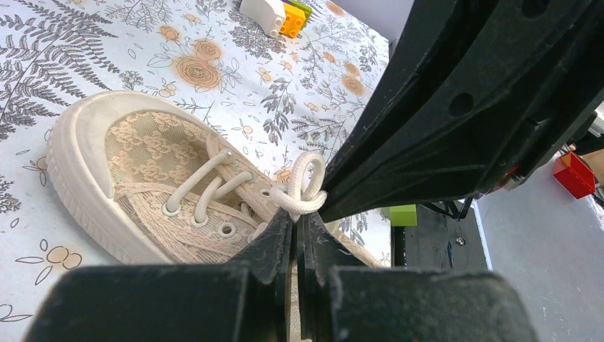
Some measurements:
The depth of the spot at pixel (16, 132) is 190 mm.
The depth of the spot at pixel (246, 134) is 284 mm.
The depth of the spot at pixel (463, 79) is 104 mm.
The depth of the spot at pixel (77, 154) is 155 mm.
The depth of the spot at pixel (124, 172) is 162 mm.
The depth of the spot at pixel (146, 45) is 285 mm.
